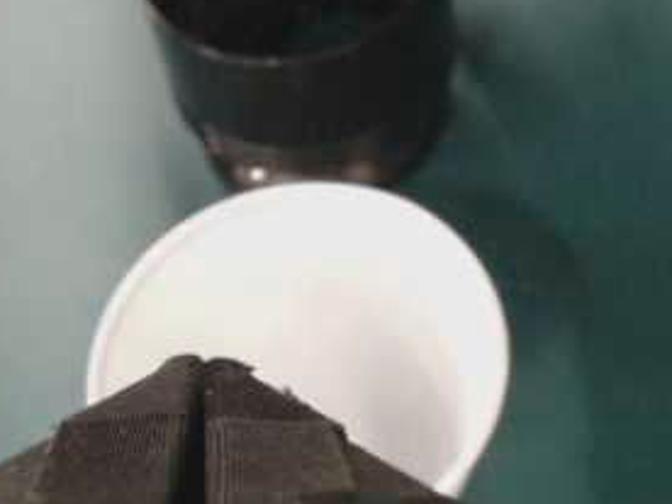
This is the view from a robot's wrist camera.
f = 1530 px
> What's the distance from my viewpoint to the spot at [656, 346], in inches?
13.6 inches.
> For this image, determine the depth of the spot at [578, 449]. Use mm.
333 millimeters.
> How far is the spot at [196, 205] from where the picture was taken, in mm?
382 millimeters.
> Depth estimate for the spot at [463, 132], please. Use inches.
15.1 inches.
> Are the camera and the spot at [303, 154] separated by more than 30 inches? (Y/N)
N.
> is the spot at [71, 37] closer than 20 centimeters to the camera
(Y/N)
N.
